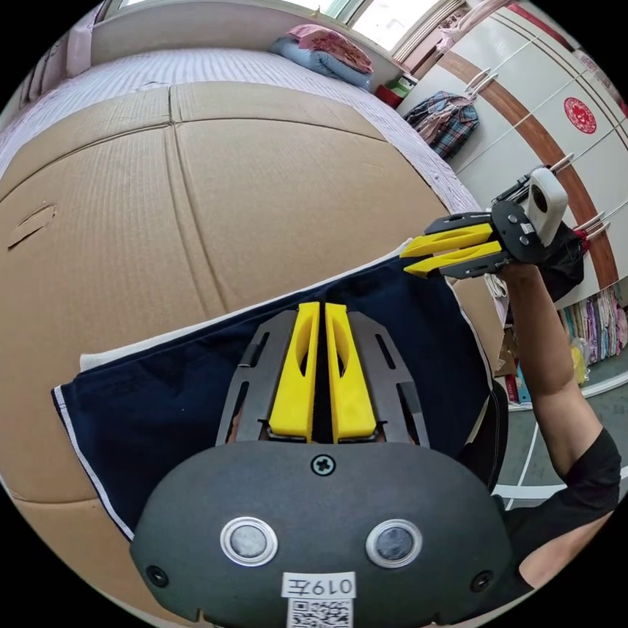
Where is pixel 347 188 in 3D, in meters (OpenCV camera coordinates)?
(0.090, -0.335, 0.488)

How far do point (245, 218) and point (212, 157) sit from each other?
20.3 centimetres

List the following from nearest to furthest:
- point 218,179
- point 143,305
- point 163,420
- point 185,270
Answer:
point 163,420
point 143,305
point 185,270
point 218,179

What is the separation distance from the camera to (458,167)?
1930mm

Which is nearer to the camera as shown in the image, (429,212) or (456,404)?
(456,404)

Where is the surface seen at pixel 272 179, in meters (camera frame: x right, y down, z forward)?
(-0.091, -0.293, 0.391)

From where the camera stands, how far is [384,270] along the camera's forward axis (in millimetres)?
385

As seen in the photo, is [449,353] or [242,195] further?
[449,353]

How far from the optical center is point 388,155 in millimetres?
723

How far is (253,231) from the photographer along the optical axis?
0.333 meters

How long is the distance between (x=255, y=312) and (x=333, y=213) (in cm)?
30.4

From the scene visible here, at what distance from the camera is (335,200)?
44.7cm

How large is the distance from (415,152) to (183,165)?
4.767 ft

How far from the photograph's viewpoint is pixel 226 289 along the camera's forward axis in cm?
28.5

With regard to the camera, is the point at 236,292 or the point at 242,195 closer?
the point at 236,292

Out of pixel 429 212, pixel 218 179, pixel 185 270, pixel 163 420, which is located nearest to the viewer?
pixel 163 420

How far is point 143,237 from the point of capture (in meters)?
0.247

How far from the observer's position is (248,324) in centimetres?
25.1

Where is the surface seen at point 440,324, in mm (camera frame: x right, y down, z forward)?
(293, 27, 425)

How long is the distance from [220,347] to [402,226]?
1.834ft

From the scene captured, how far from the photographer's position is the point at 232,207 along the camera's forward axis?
0.330m

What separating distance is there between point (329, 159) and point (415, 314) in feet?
1.643

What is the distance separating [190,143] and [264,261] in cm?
38.1
